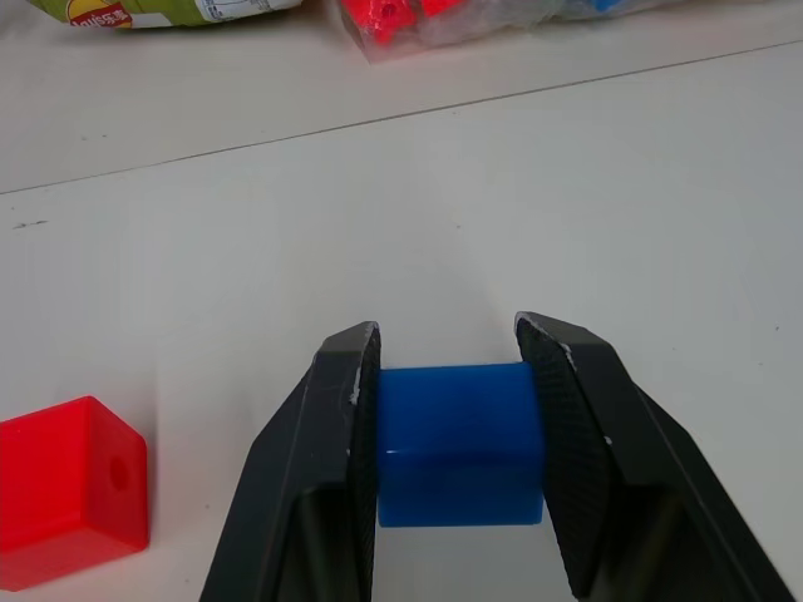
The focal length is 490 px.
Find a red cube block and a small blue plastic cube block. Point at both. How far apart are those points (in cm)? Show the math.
Red cube block: pixel (69, 491), depth ≈ 9.5 cm
Small blue plastic cube block: pixel (458, 439), depth ≈ 7.6 cm
Difference in the image plane ≈ 7.6 cm
Depth difference = 9.5 - 7.6 = 1.9 cm
Straight-line distance = sqrt(difference in the image plane^2 + depth difference^2) = sqrt(7.6^2 + 1.9^2) = 7.8 cm
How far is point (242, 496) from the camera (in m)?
0.060
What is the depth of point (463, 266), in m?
0.163
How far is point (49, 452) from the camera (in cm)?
9.9
